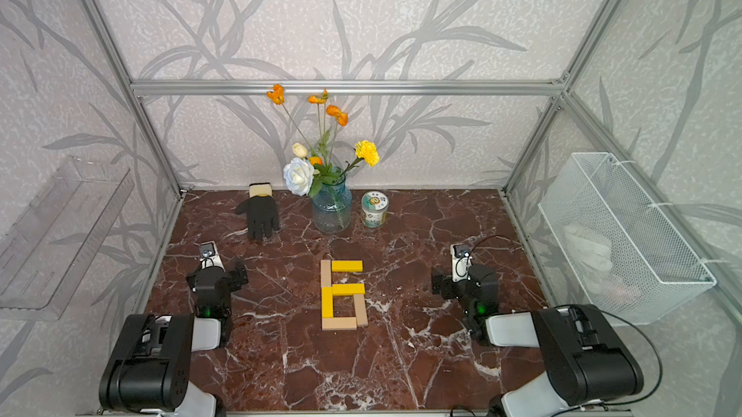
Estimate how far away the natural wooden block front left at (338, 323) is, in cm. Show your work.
Endpoints: (321, 323), (356, 323)
Actual size ≈ 9.2 cm
Size in pixels = 356 - 321 = 35 px
Focal length ≈ 350 px
Depth = focal length * actual size / size in pixels = 350 * 9.2 / 35 = 92.0 cm
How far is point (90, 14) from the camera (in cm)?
79.8
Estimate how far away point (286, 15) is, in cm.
84.4
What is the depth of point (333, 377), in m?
0.84
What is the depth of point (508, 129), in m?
1.10
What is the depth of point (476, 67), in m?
0.95
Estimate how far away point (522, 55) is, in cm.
92.1
